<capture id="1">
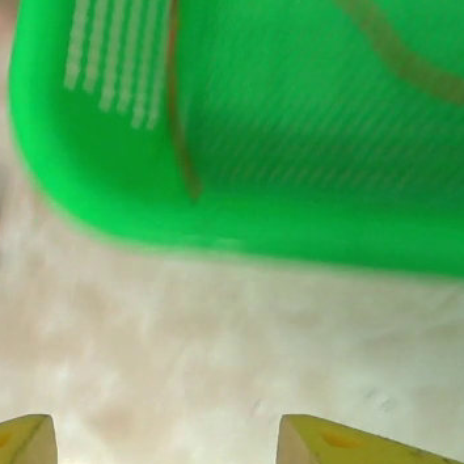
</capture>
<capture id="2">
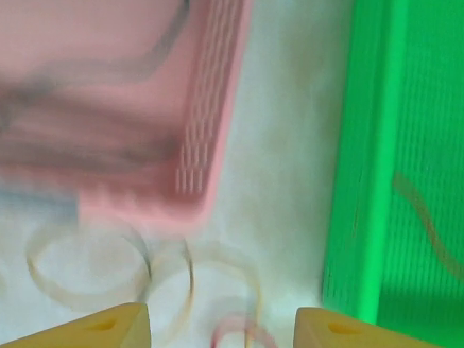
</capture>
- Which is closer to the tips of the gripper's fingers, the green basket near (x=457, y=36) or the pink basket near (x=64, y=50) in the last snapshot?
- the pink basket
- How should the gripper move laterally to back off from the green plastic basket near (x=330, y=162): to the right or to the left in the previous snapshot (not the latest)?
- left
